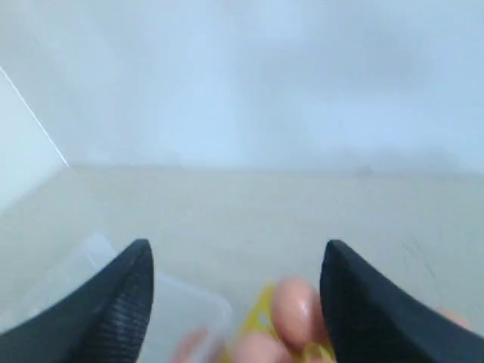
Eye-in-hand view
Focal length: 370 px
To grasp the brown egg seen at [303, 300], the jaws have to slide right.
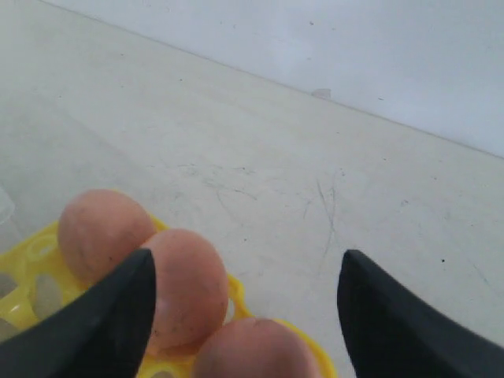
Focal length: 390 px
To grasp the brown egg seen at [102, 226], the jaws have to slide left.
